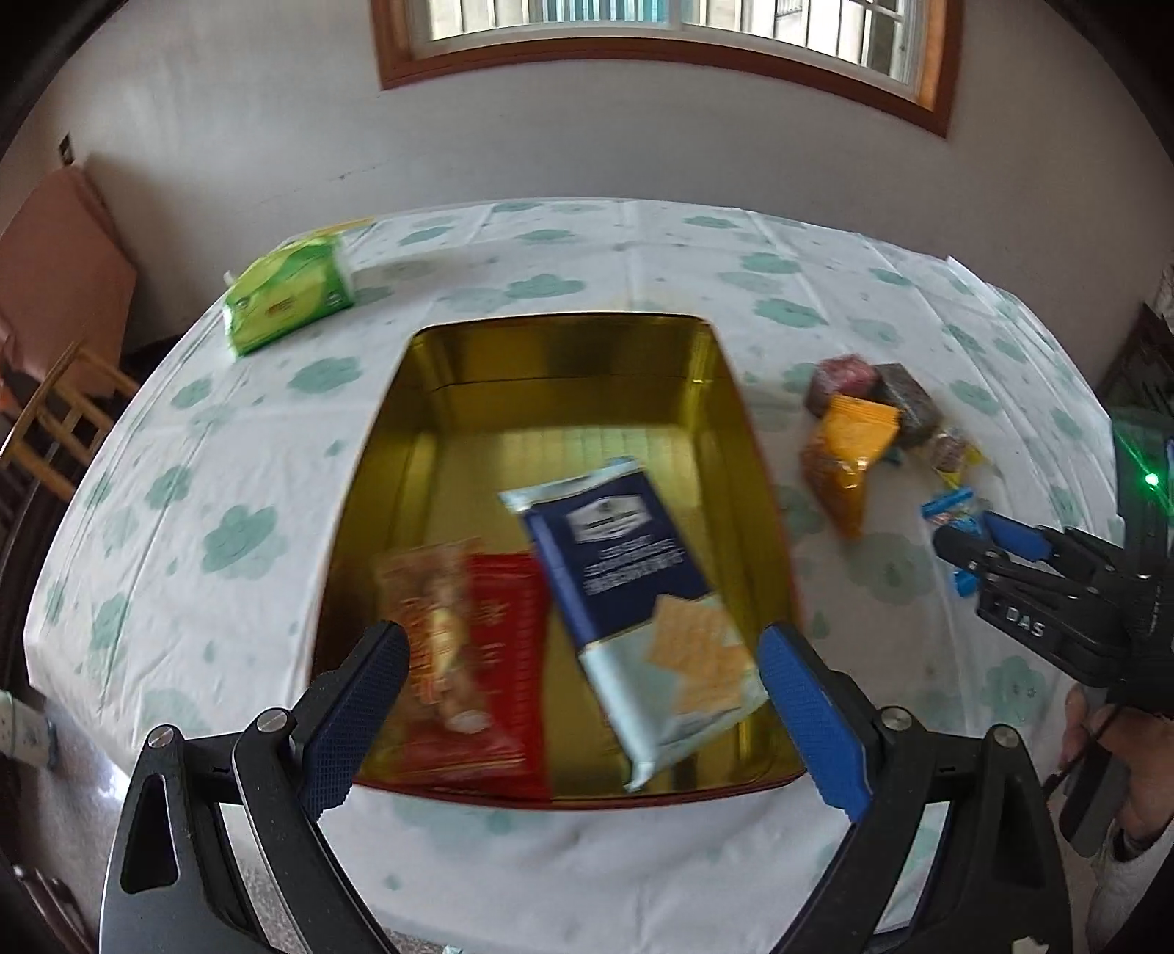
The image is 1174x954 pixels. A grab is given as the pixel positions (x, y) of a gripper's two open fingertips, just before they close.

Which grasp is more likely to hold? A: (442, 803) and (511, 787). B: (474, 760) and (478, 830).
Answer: B

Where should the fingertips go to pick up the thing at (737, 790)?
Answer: [[577, 768], [577, 834]]

